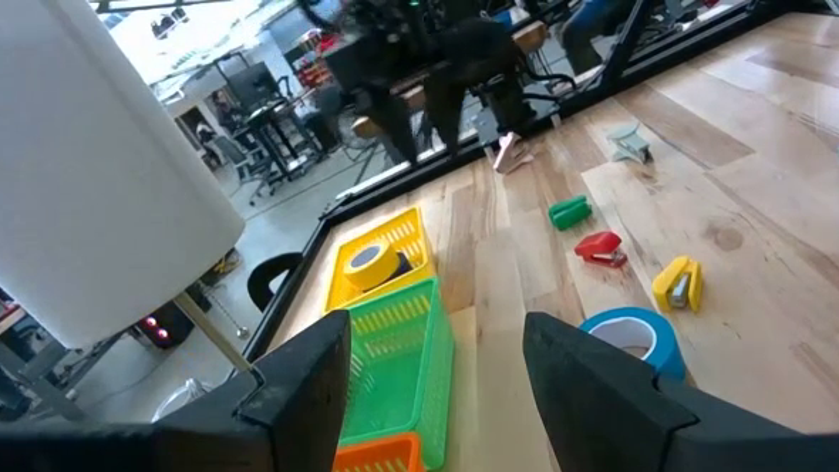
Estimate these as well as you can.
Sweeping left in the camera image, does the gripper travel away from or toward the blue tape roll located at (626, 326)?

away from

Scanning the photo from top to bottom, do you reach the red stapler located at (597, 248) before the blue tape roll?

yes

